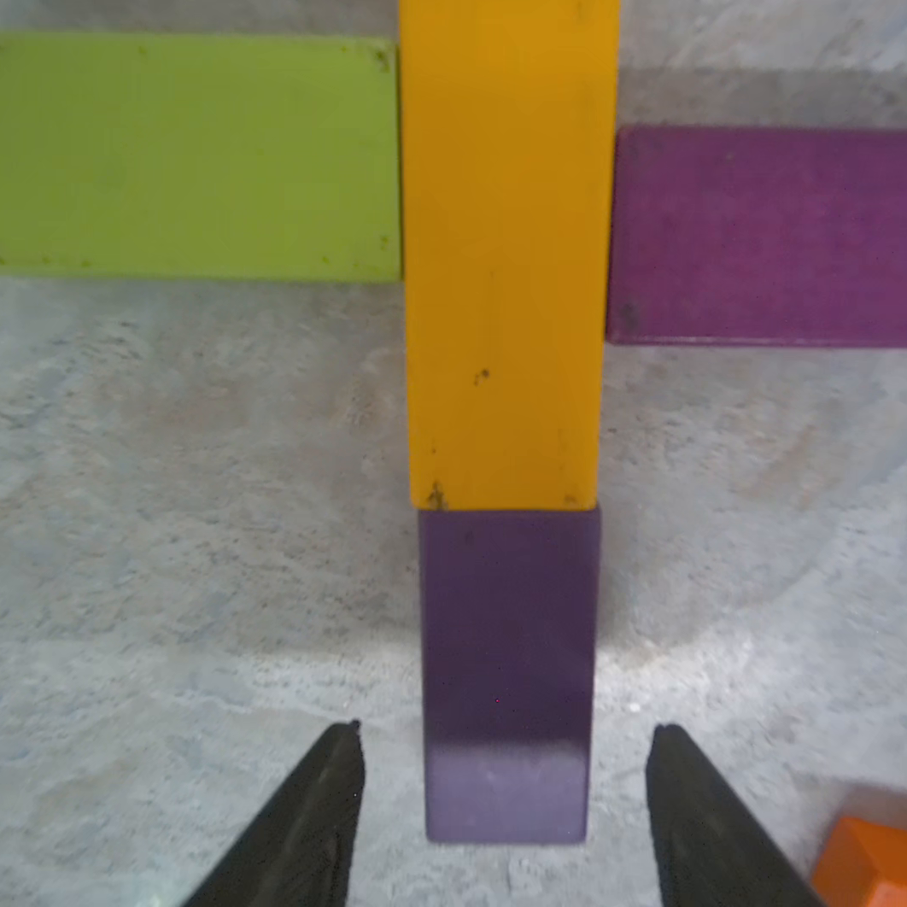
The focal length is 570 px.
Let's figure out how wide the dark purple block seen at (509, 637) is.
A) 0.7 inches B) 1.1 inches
B)
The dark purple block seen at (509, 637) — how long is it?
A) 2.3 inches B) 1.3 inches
A)
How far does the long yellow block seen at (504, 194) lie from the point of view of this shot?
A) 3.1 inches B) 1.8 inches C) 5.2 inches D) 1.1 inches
A)
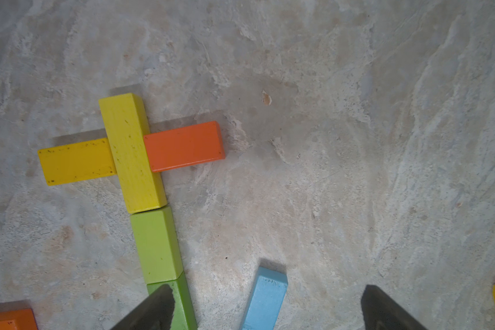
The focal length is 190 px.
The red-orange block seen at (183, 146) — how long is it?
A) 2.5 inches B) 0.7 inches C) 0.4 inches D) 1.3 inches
A)
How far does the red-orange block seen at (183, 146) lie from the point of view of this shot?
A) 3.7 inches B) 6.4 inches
B)
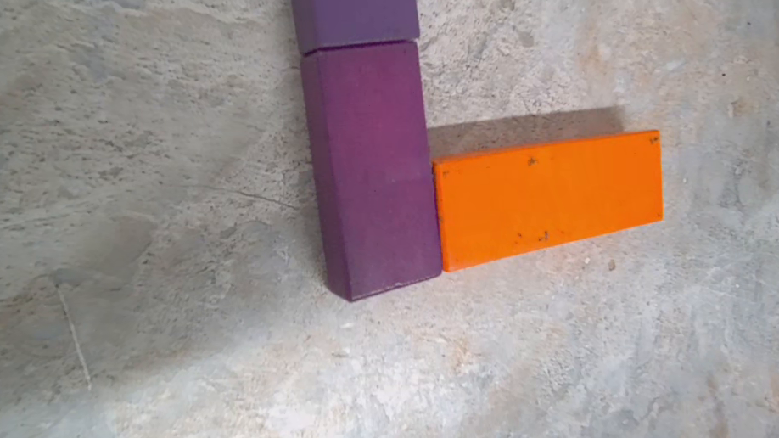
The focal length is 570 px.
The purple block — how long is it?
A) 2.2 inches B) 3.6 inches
A)
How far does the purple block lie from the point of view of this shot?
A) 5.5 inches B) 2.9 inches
A)
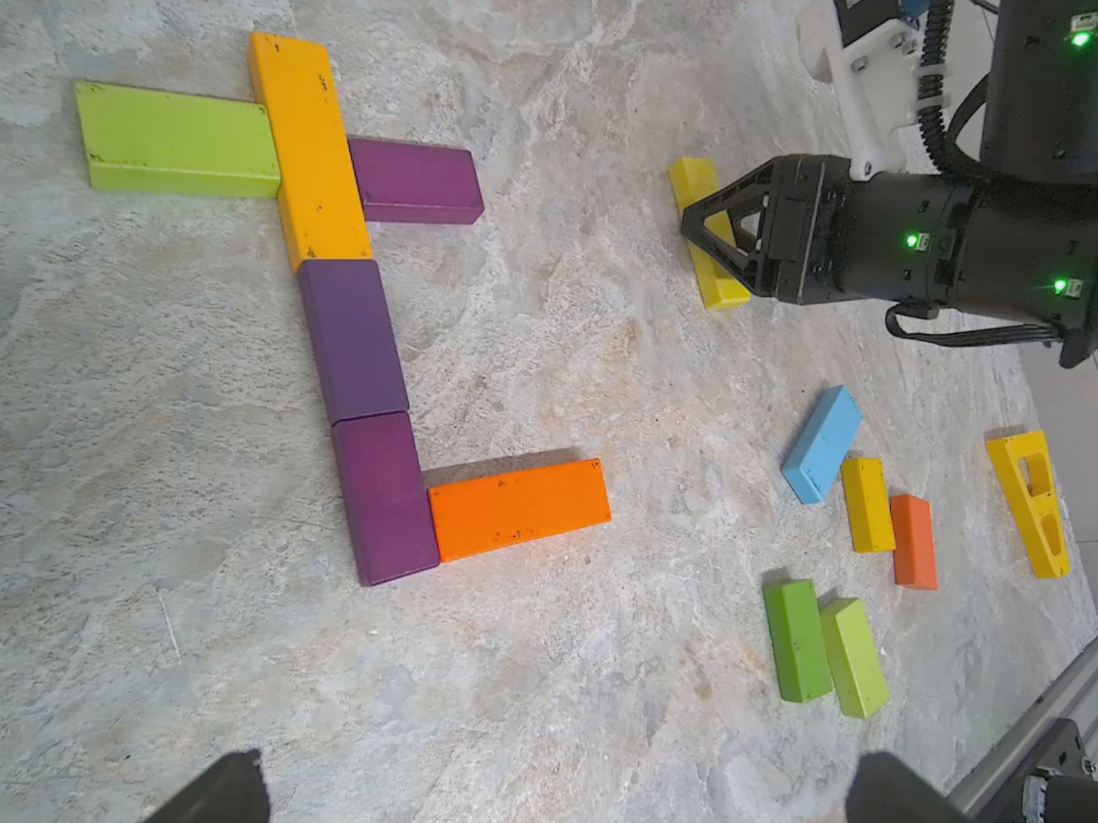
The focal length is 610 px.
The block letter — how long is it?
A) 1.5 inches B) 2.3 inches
B)
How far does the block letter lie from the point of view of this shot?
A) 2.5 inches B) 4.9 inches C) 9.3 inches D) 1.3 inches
C)
